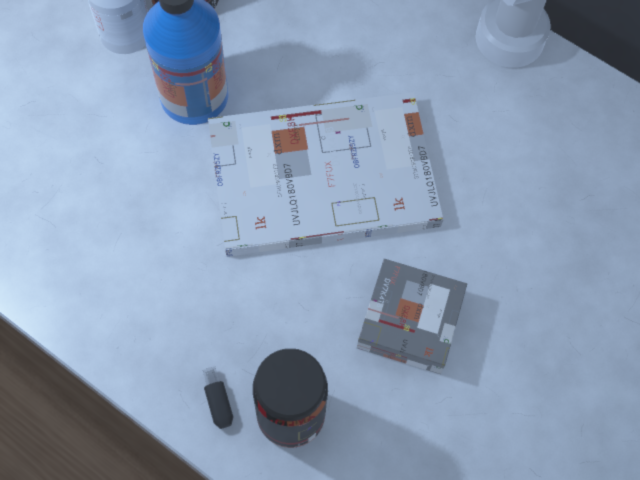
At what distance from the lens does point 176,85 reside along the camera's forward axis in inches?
35.08

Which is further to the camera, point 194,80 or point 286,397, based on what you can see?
point 194,80

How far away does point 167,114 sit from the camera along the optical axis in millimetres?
959

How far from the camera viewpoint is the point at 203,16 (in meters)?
0.84

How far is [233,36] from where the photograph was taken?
3.279 ft

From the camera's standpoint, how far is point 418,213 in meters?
0.91

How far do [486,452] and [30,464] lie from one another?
1.10 metres

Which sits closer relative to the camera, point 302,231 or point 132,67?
point 302,231

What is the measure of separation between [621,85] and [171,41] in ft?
1.53

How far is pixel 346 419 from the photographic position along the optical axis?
84.3 centimetres

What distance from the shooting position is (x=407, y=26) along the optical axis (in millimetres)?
1009

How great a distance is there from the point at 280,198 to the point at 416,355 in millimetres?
199

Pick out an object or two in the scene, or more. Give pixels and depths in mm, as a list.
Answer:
- plug [217, 399]: 832 mm
- box [412, 316]: 851 mm

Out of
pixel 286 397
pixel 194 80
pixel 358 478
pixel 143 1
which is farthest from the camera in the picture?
pixel 143 1

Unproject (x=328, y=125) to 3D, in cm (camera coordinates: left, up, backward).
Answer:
(-0.8, 11.3, -94.0)

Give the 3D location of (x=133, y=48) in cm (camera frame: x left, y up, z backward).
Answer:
(19.2, 19.7, -98.2)

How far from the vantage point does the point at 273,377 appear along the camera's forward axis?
74.1 cm

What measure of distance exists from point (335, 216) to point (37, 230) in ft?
0.93
